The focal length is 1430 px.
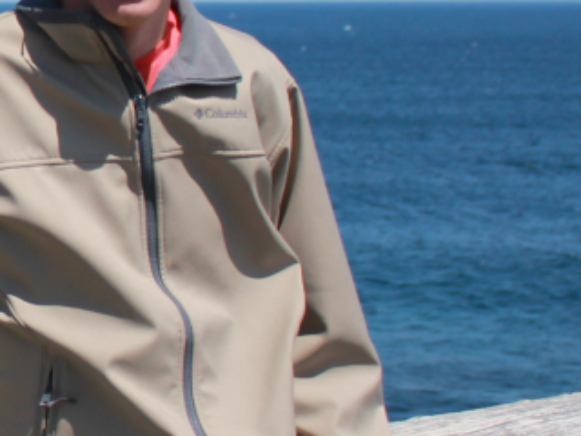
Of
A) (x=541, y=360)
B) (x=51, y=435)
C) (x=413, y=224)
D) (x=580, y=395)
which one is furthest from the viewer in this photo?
(x=413, y=224)

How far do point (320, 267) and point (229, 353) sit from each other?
319 millimetres

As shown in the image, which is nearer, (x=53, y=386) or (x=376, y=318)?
(x=53, y=386)

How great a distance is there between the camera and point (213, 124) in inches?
97.3

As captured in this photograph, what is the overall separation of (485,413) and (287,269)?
819 mm

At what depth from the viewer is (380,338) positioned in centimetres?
2817

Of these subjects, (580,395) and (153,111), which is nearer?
(153,111)

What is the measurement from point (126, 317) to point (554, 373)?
80.8ft

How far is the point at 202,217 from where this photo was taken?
2478 millimetres

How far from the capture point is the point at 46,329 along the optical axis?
2301 mm

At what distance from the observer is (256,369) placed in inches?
97.4

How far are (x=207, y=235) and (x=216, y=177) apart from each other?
0.10 meters

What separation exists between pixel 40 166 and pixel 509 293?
103ft

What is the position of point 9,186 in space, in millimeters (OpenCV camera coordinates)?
(-458, -51, 2341)

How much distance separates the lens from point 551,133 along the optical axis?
69.9 metres

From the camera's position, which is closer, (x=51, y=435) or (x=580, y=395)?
(x=51, y=435)

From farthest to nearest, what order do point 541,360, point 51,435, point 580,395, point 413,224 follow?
point 413,224, point 541,360, point 580,395, point 51,435

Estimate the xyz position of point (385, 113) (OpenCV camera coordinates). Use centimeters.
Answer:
(528, -575, 7969)

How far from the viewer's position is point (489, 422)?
10.5 ft

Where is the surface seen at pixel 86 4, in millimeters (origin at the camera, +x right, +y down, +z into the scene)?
(-355, -370, 2515)

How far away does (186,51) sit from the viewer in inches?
98.1

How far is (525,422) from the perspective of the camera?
322 cm

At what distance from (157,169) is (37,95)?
0.23 metres
